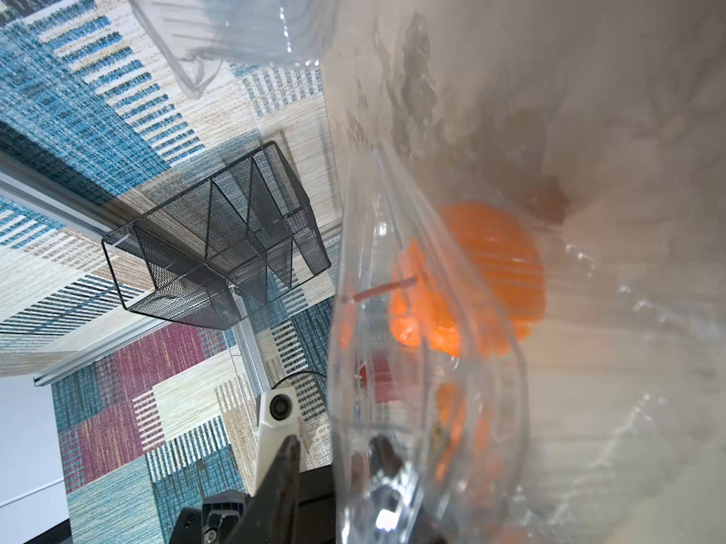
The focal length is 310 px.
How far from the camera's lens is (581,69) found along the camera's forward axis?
100 mm

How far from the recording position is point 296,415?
0.298 metres

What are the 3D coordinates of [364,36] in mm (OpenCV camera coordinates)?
(0, -164, 228)

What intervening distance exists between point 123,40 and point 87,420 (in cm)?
91.4

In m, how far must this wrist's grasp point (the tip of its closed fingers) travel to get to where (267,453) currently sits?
0.227

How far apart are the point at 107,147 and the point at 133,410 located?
2.310ft

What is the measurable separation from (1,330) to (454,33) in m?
0.855

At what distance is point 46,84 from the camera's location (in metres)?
0.278

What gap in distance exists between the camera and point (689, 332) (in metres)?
0.107

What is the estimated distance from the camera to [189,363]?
0.799m

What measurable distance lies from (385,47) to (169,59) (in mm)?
268

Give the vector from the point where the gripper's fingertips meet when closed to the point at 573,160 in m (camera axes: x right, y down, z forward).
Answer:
(0.083, -0.087, 0.021)

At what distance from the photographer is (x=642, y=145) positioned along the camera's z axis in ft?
0.312

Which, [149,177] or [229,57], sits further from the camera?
[149,177]

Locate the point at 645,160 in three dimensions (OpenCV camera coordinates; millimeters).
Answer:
(81, -30, 96)

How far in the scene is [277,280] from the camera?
2.646 ft

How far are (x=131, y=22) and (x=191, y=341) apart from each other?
0.720 meters

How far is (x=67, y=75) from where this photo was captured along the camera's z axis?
283 millimetres

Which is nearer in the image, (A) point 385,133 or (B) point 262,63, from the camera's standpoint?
(A) point 385,133

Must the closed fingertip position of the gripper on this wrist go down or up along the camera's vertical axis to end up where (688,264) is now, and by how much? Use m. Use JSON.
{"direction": "up", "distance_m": 0.052}

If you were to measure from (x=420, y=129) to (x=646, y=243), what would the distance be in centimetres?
14.1

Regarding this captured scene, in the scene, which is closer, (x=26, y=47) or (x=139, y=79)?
(x=26, y=47)

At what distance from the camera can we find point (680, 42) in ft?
0.256

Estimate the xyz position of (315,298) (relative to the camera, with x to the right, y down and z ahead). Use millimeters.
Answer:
(-135, 69, 845)

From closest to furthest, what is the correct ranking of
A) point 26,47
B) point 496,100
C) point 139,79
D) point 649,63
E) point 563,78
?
point 649,63 < point 563,78 < point 496,100 < point 26,47 < point 139,79

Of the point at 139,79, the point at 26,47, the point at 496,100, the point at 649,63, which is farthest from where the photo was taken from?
the point at 139,79

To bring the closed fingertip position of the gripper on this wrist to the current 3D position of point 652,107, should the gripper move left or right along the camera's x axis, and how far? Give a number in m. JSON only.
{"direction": "right", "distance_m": 0.085}
